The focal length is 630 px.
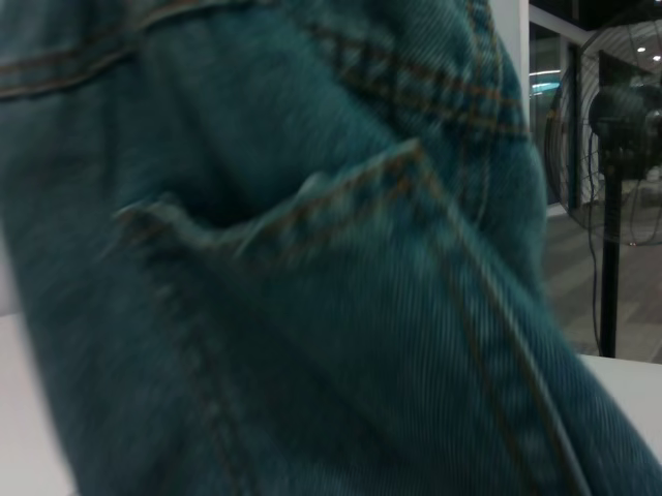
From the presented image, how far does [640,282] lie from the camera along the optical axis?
316.9cm

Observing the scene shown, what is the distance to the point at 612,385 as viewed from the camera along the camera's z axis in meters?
0.526

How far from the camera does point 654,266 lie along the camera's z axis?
135.50 inches

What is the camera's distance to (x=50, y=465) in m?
0.454

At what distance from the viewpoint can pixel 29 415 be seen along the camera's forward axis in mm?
550

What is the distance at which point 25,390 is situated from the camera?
0.619 metres

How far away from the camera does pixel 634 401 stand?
49.2cm

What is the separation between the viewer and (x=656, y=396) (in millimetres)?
498
